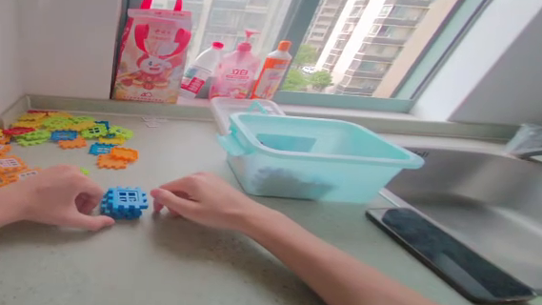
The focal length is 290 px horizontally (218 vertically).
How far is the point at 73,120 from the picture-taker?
21.89 inches

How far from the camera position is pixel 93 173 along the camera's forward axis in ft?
1.388

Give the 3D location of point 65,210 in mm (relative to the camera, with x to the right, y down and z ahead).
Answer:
(-223, 98, 298)

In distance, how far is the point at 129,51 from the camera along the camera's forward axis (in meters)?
0.587

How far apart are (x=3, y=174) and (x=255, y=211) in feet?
1.201

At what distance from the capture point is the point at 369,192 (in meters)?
0.580

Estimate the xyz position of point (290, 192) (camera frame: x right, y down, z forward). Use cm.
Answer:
(2.4, 7.9, 53.1)

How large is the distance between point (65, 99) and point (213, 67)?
1.345 ft

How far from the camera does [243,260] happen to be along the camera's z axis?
1.272ft

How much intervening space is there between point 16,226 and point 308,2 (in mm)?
885

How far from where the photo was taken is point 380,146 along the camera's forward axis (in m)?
0.594

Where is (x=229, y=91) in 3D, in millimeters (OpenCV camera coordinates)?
(-94, -208, 794)

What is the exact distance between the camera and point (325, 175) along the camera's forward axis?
519 mm

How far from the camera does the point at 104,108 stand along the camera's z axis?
644 millimetres

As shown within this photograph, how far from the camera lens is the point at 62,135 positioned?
491 millimetres
